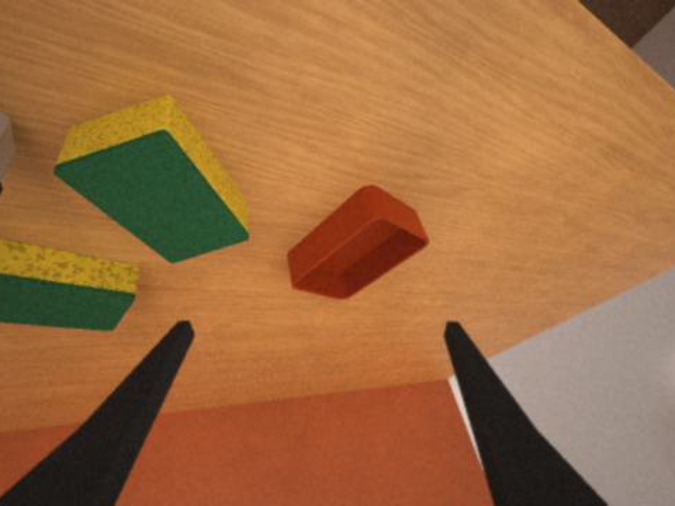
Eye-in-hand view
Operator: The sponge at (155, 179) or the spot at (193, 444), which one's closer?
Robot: The sponge at (155, 179) is closer.
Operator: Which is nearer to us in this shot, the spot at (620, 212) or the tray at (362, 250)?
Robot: The tray at (362, 250) is the nearer one.
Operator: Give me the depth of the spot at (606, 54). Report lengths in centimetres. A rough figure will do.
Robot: The spot at (606, 54) sits about 23 cm away.
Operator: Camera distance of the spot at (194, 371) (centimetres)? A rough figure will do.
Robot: The spot at (194, 371) sits about 56 cm away.
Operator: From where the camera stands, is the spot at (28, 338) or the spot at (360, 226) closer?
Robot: It looks like the spot at (360, 226) is nearer.
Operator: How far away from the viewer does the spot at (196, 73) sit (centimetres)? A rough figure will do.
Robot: The camera is 19 cm from the spot at (196, 73).
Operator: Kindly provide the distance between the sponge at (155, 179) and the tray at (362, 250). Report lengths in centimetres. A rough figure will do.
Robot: 22 cm or so.
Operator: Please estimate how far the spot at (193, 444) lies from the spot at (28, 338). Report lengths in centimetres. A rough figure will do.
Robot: Around 47 cm.
